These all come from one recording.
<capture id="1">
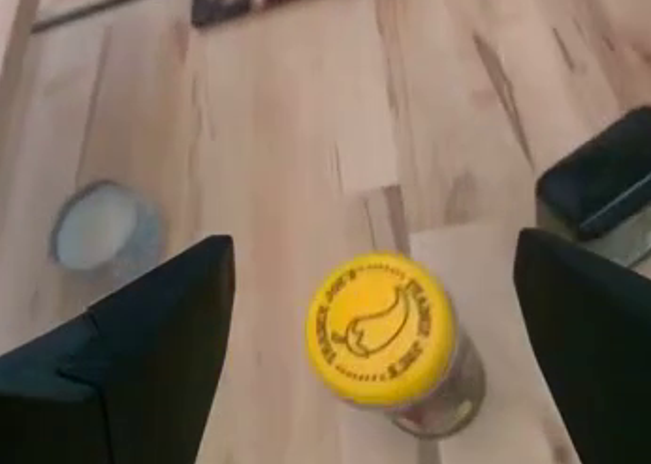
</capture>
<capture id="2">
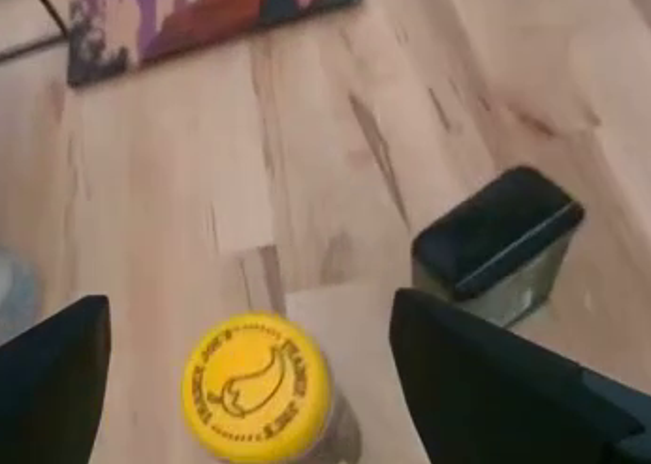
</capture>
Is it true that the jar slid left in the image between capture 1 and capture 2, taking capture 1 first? Yes
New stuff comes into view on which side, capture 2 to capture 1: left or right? Left
